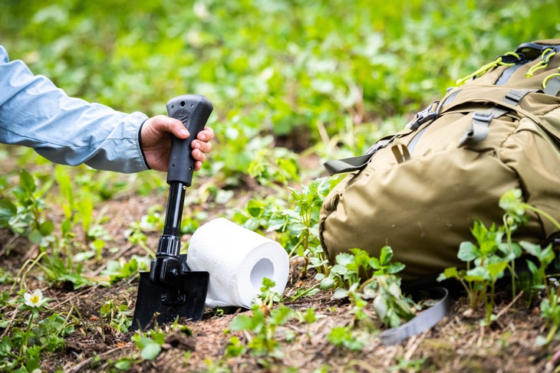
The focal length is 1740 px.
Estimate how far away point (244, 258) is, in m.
2.329
